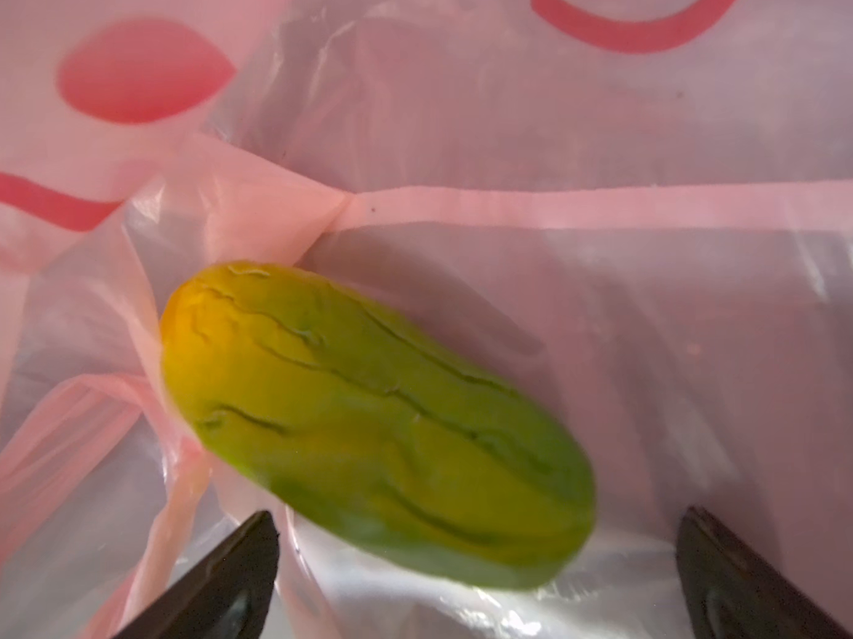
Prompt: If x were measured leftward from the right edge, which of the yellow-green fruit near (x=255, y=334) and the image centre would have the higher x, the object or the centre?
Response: the object

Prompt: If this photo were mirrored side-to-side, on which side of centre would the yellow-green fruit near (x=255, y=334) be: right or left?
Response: right

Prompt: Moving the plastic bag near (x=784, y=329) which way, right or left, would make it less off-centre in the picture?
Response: left

